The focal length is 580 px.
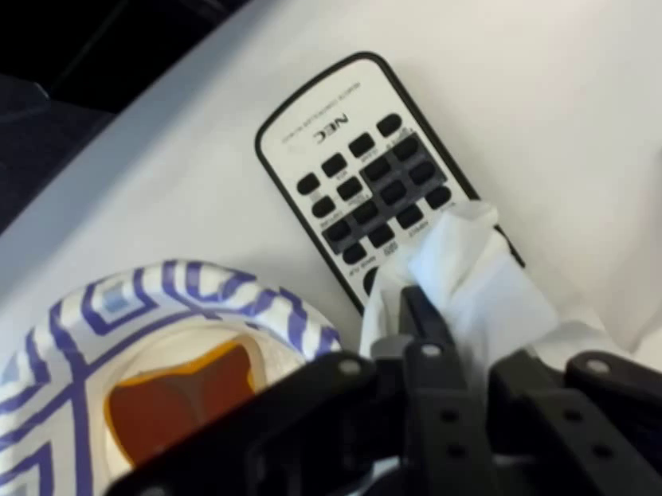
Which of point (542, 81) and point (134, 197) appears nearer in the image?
point (542, 81)

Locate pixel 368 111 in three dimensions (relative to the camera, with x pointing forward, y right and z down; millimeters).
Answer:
(189, 12, -44)

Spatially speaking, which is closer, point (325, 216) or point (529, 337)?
point (529, 337)

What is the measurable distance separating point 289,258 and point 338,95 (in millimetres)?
59

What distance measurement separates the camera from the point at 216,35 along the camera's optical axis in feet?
0.689

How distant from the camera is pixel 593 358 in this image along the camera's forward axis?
12.3cm

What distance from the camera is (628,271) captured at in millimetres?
184

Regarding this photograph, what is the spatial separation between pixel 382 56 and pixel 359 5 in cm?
1.9

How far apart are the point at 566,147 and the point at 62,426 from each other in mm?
197

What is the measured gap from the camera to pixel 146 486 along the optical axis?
0.086m

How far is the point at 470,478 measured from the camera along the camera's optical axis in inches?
3.18

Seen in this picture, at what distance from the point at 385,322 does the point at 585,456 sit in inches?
3.23

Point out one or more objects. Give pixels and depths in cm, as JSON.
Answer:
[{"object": "plate", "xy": [41, 419], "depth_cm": 20.2}, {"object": "remote", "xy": [362, 168], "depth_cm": 18.8}]

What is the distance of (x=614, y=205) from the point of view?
0.184 meters

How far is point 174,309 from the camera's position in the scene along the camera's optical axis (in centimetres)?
19.6

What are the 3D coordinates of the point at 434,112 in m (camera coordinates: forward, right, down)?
(0.194, 0.034, -0.045)

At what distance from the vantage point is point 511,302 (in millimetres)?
139

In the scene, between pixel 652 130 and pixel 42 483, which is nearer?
pixel 652 130
